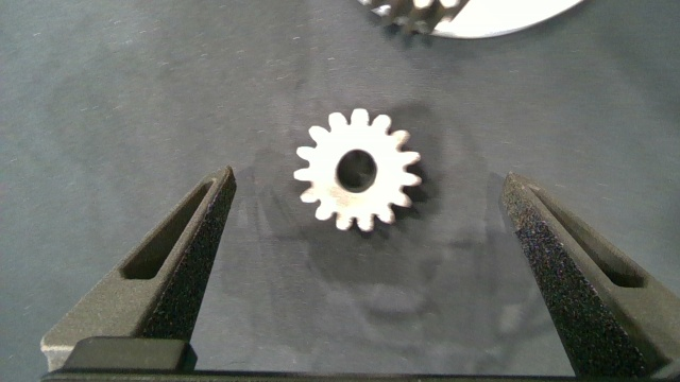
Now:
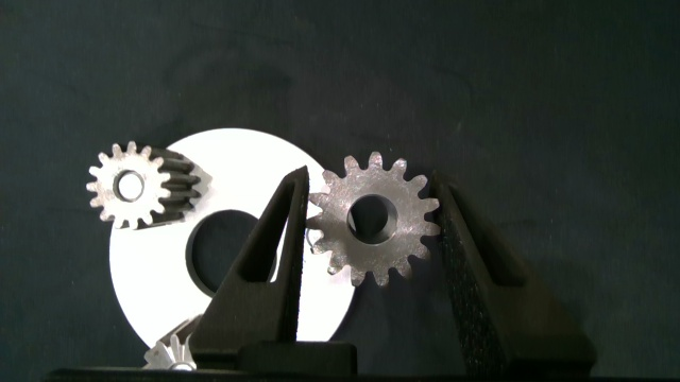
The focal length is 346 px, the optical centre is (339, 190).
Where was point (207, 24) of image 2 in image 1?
out of view
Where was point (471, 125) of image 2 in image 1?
out of view
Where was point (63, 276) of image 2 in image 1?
out of view
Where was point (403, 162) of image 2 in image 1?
moved
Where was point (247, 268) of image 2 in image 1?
on the gripper
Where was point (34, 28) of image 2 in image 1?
out of view
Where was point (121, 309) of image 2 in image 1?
out of view
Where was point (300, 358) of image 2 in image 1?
on the gripper
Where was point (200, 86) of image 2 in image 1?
out of view
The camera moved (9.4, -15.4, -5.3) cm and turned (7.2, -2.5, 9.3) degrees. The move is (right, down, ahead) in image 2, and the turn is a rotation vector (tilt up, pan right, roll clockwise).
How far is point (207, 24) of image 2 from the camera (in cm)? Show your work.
Same point in image 1: out of view, so can't triangulate
Depth by eye ~ 19.5 cm
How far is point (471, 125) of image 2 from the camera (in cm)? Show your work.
Same point in image 1: out of view, so can't triangulate
Depth by eye ~ 18.9 cm
